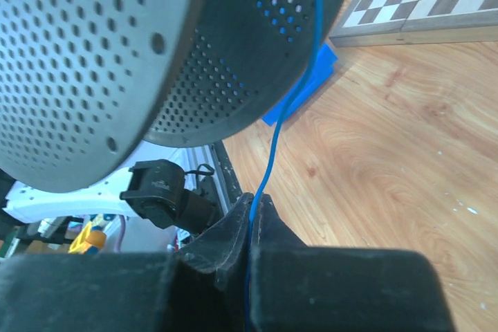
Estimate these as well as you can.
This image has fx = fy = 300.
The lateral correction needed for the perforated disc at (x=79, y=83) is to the left.
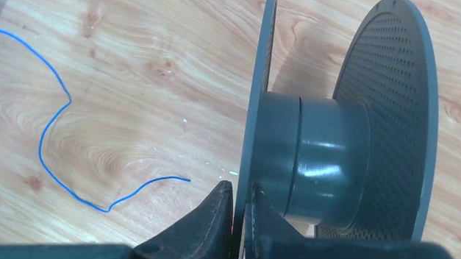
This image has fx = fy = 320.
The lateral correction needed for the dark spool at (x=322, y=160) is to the right.
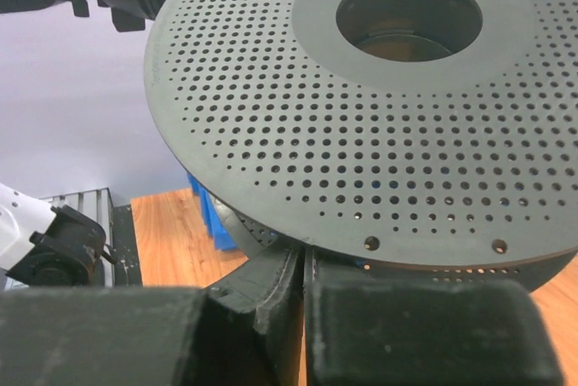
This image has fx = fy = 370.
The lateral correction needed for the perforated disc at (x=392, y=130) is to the right.
